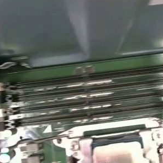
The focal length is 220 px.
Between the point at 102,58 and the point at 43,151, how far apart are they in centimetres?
9.2

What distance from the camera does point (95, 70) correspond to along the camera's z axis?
0.612ft

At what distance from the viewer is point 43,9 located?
0.281ft

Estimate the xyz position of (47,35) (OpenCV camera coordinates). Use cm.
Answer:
(-1.8, -2.4, 11.8)

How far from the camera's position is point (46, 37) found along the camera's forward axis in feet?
0.40

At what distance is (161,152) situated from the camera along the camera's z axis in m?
0.17

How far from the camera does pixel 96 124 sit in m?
0.18

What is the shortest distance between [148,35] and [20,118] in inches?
4.77

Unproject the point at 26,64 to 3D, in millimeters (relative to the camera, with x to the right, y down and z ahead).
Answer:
(-46, -14, 189)

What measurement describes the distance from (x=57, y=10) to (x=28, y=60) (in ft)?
0.32

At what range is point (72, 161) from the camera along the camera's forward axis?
0.587 ft

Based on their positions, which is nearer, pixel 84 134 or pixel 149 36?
pixel 149 36

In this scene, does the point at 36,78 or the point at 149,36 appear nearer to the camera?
the point at 149,36

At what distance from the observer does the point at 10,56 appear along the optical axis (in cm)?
15.9

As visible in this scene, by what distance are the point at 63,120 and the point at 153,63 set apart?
0.09 meters

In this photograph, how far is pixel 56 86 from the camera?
7.36 inches

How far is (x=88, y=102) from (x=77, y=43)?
0.210 feet

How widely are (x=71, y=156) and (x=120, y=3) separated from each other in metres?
0.13

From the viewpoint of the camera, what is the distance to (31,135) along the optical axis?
0.611ft

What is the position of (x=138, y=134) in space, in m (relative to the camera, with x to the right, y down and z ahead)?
(0.047, 0.043, 0.175)
